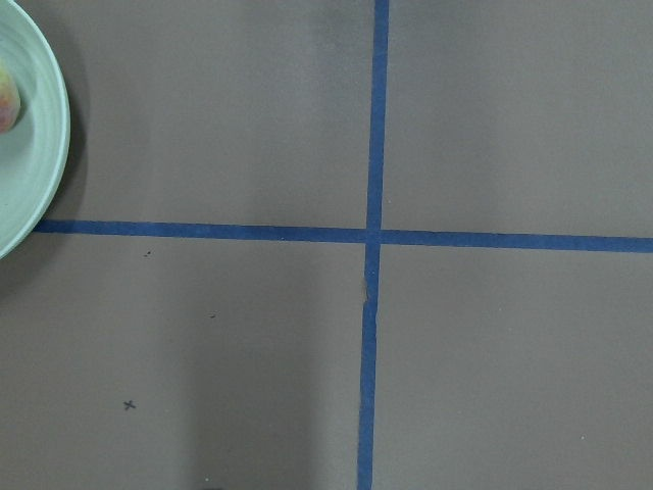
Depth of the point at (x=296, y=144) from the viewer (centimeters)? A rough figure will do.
About 34 centimeters.
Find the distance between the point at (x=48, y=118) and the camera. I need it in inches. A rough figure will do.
Estimated at 13 inches.
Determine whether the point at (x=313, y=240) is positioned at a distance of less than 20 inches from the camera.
Yes
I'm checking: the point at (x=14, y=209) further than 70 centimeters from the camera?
No
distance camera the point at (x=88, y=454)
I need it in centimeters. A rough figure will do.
That's 34 centimeters.
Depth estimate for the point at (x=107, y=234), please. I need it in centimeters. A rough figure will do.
Depth: 34 centimeters.
